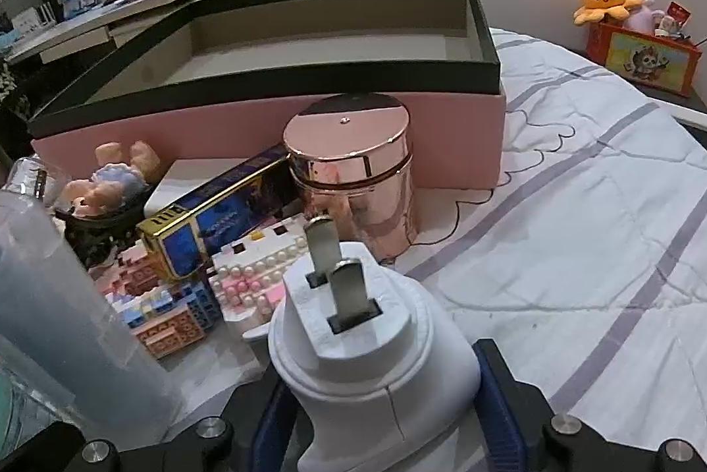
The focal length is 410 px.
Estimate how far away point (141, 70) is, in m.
0.279
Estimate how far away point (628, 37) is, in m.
0.850
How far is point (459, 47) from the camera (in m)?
0.293
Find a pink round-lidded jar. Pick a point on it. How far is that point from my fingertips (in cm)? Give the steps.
Where the fingertips would meet: pixel (388, 361), depth ≈ 12.9 cm
Pink round-lidded jar: pixel (350, 148), depth ≈ 12.5 cm
Ahead = object depth − fingertip depth = 12.5 − 12.9 = -0.4 cm
Right of the fingertips ≈ -1.2 cm
Down from the fingertips ≈ -6.8 cm
Distance = √(ahead² + right² + down²) = √((-0.4)² + (-1.2)² + (-6.8)²) = 6.9 cm
